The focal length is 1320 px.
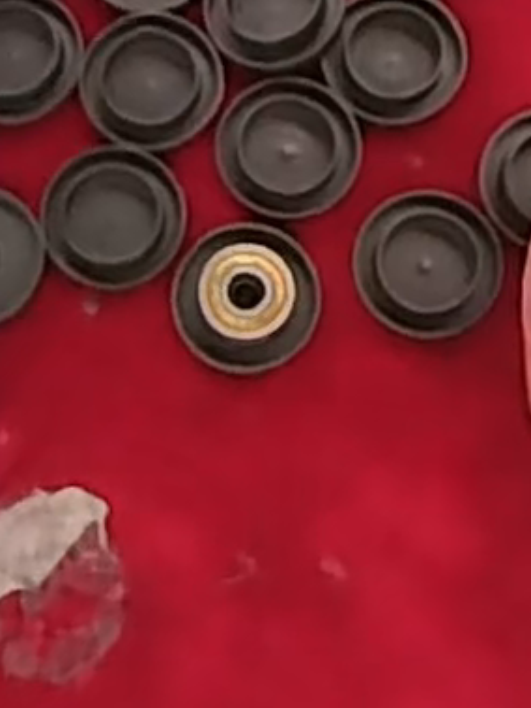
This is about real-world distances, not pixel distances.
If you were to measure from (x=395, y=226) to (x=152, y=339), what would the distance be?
6.2 cm

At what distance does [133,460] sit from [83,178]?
2.60 inches

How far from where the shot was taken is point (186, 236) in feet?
0.996

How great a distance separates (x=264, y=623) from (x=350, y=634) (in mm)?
19

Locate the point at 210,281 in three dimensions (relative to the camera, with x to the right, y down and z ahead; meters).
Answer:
(-0.012, -0.016, 0.296)

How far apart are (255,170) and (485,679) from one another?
0.406 feet

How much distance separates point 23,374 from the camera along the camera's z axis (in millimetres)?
304

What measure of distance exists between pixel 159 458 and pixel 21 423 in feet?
0.107

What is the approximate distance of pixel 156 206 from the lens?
30.5cm

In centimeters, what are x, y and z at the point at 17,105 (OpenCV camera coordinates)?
(-5.9, -5.9, 30.6)

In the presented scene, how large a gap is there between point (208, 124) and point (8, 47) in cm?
5.2

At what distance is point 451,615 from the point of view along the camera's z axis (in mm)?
304

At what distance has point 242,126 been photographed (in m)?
0.307

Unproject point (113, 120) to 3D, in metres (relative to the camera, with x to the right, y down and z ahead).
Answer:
(-0.036, -0.055, 0.307)

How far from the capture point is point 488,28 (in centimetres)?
31.3

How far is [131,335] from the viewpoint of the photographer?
305mm

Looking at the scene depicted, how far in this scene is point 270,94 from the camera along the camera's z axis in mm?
306

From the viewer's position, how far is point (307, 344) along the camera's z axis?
0.999 ft
